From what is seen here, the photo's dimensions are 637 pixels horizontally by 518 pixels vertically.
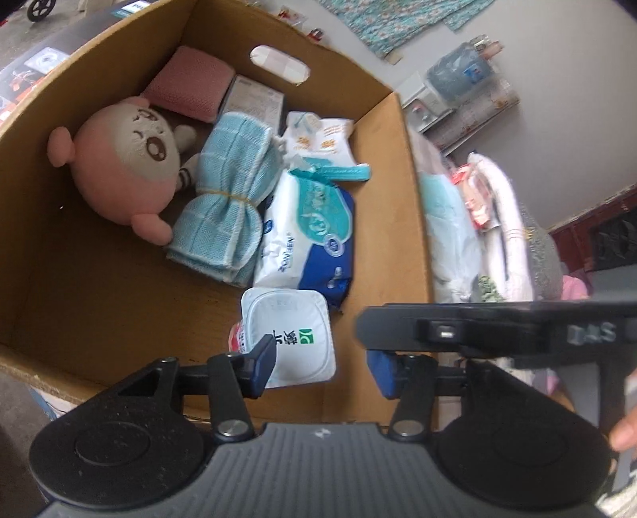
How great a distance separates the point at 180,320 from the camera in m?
0.192

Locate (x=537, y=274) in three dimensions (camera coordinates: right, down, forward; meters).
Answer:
(0.543, 0.000, 0.595)

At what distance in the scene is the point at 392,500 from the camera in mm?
40

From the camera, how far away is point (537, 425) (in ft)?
0.166

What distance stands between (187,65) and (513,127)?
214.5cm

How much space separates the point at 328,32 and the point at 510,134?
1.403 metres

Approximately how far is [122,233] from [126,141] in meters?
0.070

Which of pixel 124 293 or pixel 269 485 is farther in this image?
pixel 124 293

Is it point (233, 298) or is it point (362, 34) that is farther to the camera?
point (362, 34)

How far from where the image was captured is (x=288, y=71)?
0.296m

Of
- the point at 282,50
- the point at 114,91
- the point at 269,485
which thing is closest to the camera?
the point at 269,485

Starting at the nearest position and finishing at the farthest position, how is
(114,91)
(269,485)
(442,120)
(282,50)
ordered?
1. (269,485)
2. (114,91)
3. (282,50)
4. (442,120)

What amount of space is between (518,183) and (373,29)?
163.7 centimetres

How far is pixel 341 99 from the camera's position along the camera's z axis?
1.077 ft

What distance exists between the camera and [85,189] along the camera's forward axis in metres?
0.142

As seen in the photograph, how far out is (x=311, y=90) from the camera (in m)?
0.319

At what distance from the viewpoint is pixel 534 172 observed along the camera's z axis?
1.814m

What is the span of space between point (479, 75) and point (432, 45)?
1.074 feet

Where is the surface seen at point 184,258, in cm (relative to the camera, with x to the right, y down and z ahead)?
(-9.5, -1.1, 19.5)

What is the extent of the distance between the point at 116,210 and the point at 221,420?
0.540 feet

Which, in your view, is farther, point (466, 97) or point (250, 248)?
point (466, 97)

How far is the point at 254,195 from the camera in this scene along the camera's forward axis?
0.234m

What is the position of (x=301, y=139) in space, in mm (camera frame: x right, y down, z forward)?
(-19, -145, 296)
